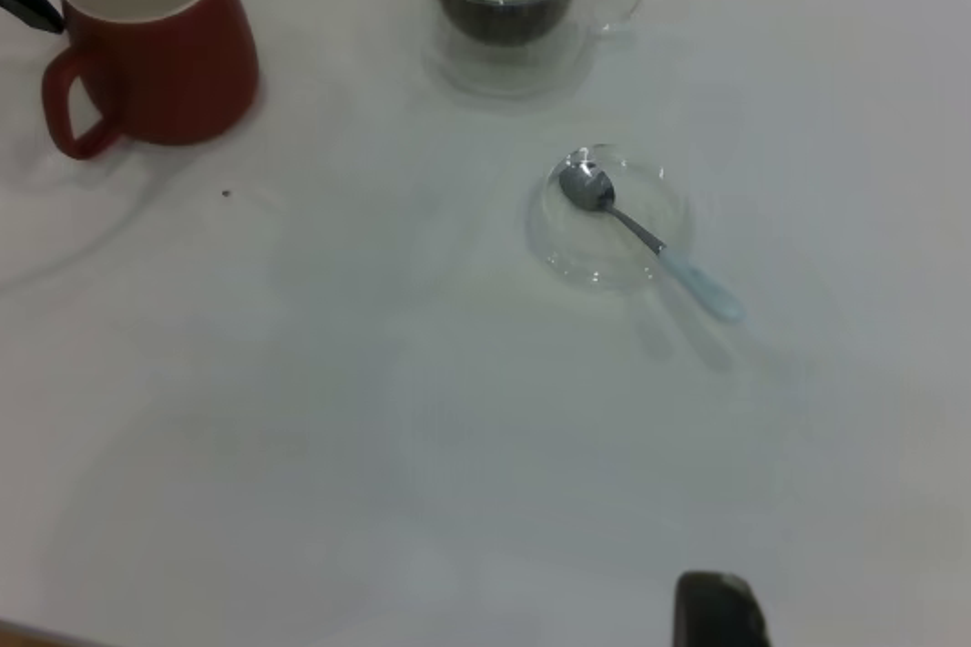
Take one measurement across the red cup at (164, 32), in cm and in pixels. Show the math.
Actual span ≈ 8.7 cm
Opposite edges: (69, 44), (248, 22)
Apparent span = √((248 − 69)² + (44 − 22)²) = 180 px
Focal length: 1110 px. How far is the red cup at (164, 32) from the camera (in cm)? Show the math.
Depth = focal length × actual span / apparent span = 1110 × 8.7 / 180 = 53.6 cm
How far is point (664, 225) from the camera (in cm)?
58.0
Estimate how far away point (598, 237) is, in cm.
57.5
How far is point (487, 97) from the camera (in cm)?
62.5
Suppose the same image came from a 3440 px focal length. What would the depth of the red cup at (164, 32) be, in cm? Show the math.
Depth = focal length × actual span / apparent span = 3440 × 8.7 / 180 = 166.3 cm
